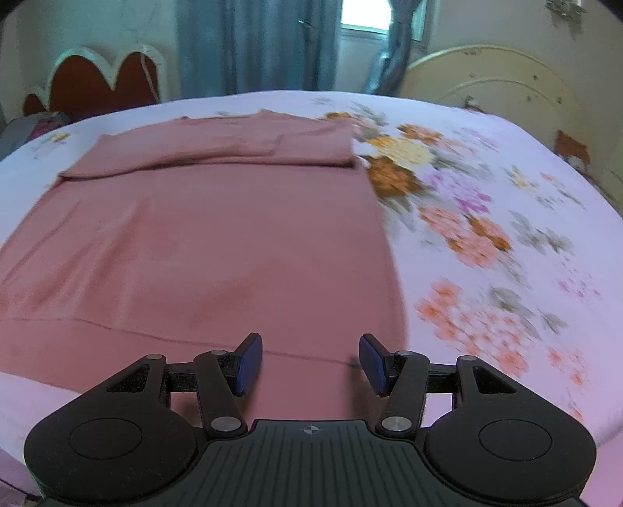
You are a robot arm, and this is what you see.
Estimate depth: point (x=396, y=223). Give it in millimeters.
Its depth is about 288 mm.

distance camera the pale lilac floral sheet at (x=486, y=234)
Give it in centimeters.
Looks like 28.6 cm.

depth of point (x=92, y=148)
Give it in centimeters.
Somewhere near 42.7 cm.

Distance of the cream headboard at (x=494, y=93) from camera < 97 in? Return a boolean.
true

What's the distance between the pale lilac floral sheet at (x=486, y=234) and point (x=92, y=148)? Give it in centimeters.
Estimated: 69.0 cm.

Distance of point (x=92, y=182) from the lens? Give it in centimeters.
That's 32.7 cm.

